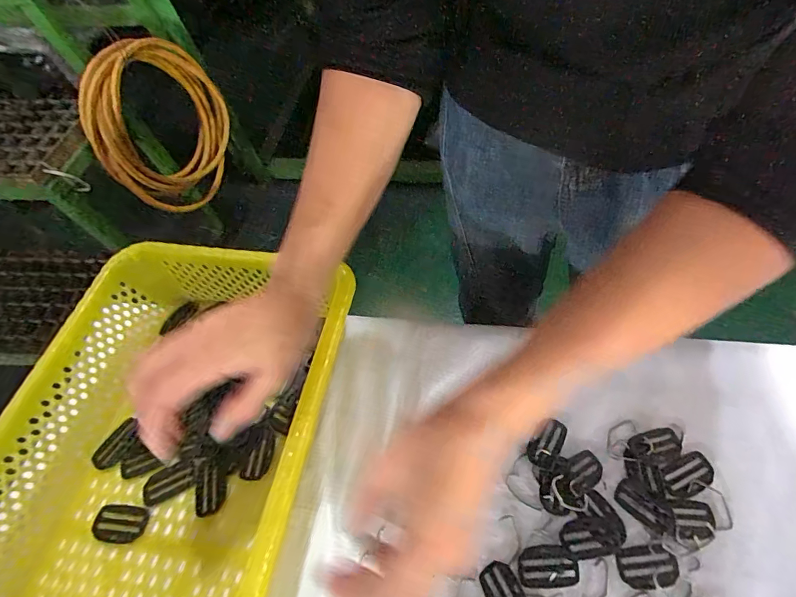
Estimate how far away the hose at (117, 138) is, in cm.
102.1
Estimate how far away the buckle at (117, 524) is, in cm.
36.8
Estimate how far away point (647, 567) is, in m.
0.330
